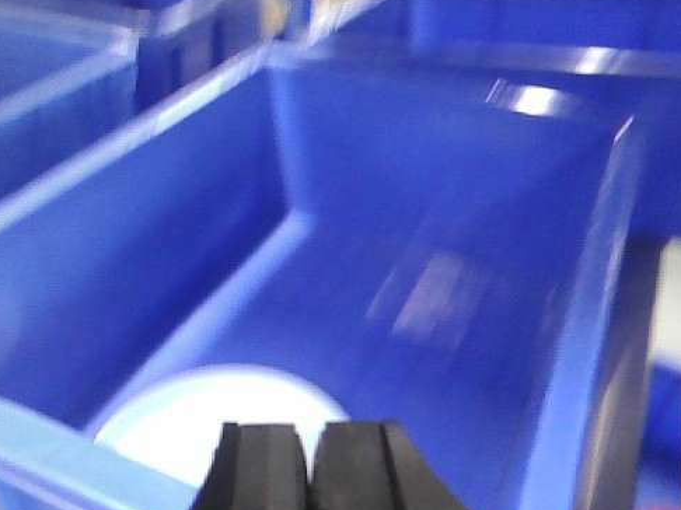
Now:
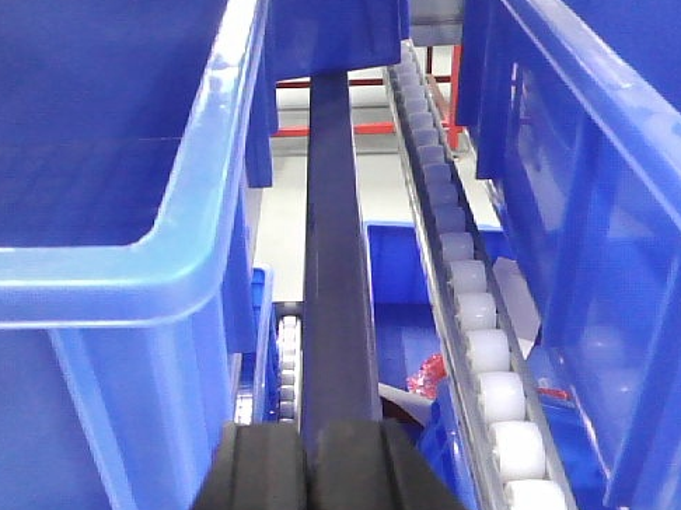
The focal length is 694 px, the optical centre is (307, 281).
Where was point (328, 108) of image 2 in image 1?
[635, 283]
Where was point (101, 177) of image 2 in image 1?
[401, 288]
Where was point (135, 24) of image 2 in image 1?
[475, 168]
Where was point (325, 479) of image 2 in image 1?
on the gripper
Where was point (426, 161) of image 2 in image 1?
out of view
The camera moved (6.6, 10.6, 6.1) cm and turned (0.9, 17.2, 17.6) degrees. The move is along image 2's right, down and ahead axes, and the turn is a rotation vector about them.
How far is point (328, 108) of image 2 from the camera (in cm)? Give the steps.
Match in image 1: (635, 283)
Lens distortion: small
With the camera's turn undone = (635, 283) rotated by (-0.9, -17.2, -17.6) degrees = (397, 233)
Shift in y = 233 - 108 = 125 px
Pixels from centre = 233 - 281 = -48 px
Depth = (focal length · move down - pixels from centre · move ahead) / shift = (694 · 10.6 - (-48) · 6.1) / 125 = (7356.4 - (-292.8)) / 125 = 7649.2 / 125 = 61.2 cm
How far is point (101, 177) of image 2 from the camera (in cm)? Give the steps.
Match in image 1: (401, 288)
Lens distortion: small
With the camera's turn undone = (401, 288) rotated by (-0.9, -17.2, -17.6) degrees = (194, 302)
Shift in y = 302 - 177 = 125 px
Pixels from centre = 302 - 281 = 21 px
Depth = (focal length · move down - pixels from centre · move ahead) / shift = (694 · 10.6 - 21 · 6.1) / 125 = (7356.4 - 128.1) / 125 = 7228.3 / 125 = 57.8 cm
